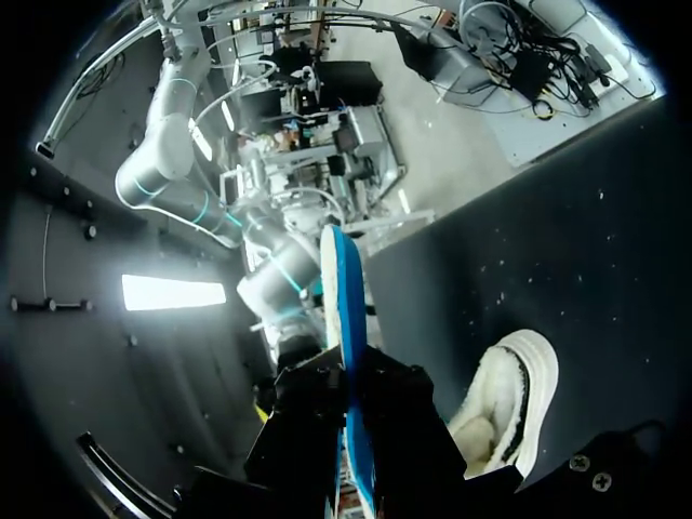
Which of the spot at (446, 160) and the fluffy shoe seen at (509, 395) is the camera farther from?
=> spot at (446, 160)
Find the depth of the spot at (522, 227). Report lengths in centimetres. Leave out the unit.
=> 15.8
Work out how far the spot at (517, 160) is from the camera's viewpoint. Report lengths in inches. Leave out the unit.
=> 26.1
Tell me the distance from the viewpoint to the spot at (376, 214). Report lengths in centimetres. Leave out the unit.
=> 260.4
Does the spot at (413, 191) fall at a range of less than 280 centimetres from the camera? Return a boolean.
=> True
